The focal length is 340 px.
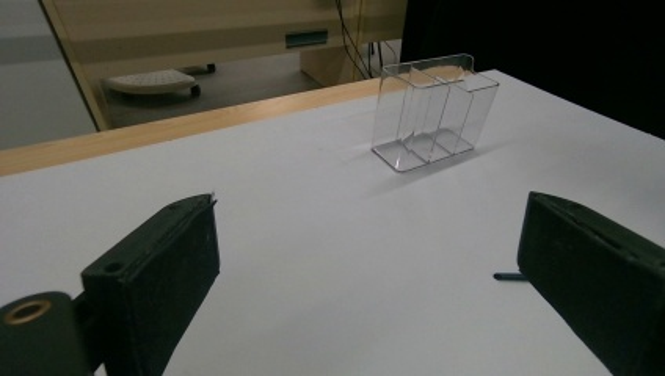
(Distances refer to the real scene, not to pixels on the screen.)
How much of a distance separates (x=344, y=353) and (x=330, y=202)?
0.15 m

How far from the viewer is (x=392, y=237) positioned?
0.30m

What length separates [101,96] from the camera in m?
1.44

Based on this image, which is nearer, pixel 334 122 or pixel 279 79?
pixel 334 122

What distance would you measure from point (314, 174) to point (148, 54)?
120.0 cm

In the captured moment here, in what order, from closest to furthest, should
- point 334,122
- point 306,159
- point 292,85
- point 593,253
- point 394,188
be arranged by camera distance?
1. point 593,253
2. point 394,188
3. point 306,159
4. point 334,122
5. point 292,85

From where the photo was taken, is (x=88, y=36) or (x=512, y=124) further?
(x=88, y=36)

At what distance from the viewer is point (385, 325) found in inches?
9.30

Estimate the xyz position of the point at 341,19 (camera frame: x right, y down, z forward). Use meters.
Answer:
(0.046, -0.774, 1.560)

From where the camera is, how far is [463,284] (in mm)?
267

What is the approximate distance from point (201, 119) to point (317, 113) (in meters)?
0.16

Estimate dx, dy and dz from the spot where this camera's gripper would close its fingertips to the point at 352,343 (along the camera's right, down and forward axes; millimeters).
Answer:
(3, 97, 112)

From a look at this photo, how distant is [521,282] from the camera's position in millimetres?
271

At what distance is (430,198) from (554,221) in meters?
0.27

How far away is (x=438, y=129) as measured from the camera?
0.36 meters

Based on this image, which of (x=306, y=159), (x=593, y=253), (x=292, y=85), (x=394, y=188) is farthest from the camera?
(x=292, y=85)

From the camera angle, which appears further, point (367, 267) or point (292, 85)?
point (292, 85)

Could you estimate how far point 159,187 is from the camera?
0.33 metres

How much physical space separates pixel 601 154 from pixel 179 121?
0.56 m

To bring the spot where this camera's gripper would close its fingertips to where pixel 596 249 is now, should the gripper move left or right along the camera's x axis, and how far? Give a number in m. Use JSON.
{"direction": "right", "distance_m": 0.042}

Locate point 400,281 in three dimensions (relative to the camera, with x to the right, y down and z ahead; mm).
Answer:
(55, 74, 266)

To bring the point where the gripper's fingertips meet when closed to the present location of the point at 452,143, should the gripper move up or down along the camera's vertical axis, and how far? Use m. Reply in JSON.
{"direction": "up", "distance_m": 0.058}

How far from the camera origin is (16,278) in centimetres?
24.6

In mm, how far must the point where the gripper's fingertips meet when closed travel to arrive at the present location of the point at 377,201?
230

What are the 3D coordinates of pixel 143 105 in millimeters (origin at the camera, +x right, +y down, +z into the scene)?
(-918, -399, 1652)

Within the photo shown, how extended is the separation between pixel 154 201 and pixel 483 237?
308 millimetres

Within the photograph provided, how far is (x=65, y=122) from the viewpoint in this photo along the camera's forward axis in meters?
1.19
